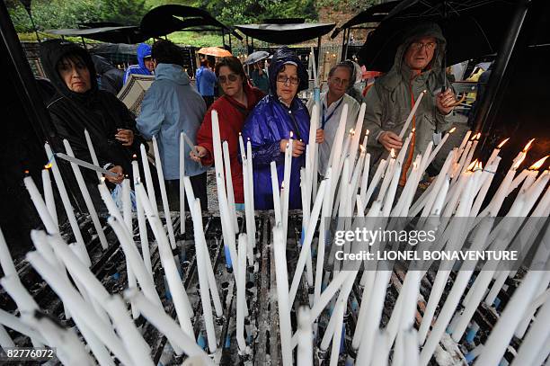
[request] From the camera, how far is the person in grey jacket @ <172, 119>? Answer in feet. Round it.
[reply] roughly 7 feet
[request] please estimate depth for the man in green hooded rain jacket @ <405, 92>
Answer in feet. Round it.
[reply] roughly 6 feet
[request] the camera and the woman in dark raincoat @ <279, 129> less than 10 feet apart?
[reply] yes
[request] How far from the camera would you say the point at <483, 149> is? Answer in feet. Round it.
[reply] roughly 6 feet
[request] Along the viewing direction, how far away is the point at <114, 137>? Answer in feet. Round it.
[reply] roughly 6 feet
